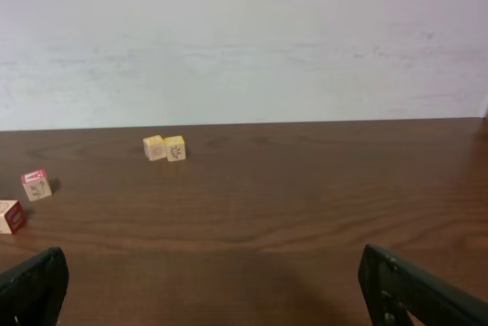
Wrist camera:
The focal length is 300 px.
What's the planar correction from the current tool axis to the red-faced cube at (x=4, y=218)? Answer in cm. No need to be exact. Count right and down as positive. -24, 13
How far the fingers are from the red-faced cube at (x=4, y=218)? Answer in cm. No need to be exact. 34
